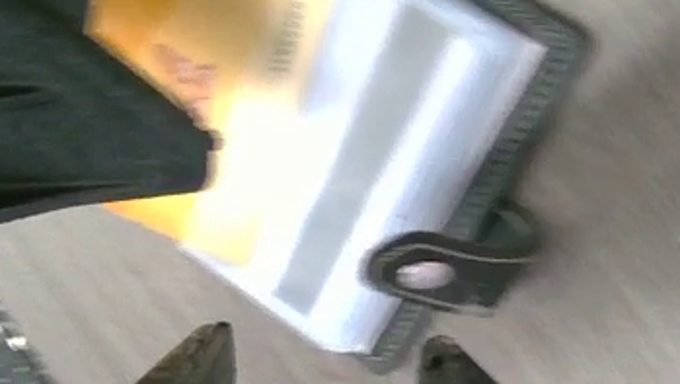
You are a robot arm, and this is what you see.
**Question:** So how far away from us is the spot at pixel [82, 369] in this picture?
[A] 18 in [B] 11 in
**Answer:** B

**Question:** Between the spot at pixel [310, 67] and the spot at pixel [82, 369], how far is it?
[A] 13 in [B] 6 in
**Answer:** B

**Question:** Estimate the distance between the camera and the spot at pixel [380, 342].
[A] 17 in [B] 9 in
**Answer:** B

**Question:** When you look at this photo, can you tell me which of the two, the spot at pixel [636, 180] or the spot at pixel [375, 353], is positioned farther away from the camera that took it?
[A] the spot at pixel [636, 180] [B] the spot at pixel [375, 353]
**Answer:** B

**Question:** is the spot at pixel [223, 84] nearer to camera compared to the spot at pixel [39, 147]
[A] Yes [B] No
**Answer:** B

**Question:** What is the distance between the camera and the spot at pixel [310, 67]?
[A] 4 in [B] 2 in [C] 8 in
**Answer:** C

